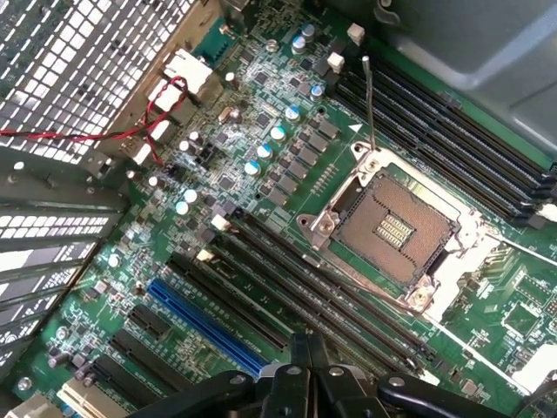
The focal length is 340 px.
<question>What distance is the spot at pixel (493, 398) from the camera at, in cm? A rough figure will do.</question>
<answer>20 cm</answer>
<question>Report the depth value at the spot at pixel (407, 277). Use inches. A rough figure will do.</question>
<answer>8 in</answer>
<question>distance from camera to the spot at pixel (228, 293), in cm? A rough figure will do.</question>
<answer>21 cm</answer>
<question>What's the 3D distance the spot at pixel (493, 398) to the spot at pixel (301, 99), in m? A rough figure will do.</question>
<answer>0.22 m</answer>
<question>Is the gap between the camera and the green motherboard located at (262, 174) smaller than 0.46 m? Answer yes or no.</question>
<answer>yes</answer>
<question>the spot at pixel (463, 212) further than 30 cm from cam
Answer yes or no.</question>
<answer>no</answer>
